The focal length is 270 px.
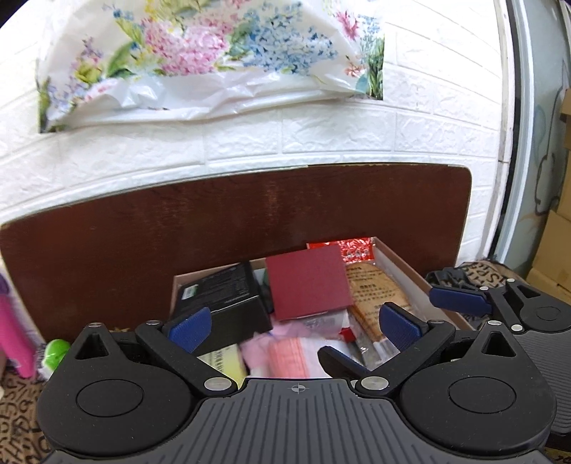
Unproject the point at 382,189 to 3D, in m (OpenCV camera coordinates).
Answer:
(0.131, -0.079, 0.386)

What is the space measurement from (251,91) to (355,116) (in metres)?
0.17

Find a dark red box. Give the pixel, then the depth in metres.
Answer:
(306,287), 0.271 metres

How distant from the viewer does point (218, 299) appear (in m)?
0.26

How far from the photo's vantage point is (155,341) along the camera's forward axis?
78 mm

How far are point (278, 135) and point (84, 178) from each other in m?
0.27

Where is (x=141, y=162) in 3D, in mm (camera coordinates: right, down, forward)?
(-193, -99, 283)

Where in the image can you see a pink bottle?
(14, 342)

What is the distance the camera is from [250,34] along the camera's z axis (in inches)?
9.02

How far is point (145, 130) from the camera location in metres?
0.27

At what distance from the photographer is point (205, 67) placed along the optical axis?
0.760ft

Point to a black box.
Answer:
[221,289]

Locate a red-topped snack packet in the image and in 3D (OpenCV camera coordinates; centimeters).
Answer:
[371, 289], at (9.3, 5.9, 31.6)

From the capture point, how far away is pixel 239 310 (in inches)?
9.65

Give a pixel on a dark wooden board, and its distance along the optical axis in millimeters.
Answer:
(213,228), 327 millimeters

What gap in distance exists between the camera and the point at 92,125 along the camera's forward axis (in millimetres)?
235

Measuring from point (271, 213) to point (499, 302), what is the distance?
27.8 cm

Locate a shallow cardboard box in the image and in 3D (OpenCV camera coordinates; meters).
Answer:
[403, 266], at (0.146, 0.034, 0.340)

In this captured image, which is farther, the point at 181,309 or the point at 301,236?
the point at 301,236

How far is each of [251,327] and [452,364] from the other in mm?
219

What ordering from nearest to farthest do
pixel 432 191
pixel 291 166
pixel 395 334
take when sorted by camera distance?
pixel 395 334, pixel 291 166, pixel 432 191

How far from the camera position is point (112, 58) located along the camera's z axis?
0.19 m
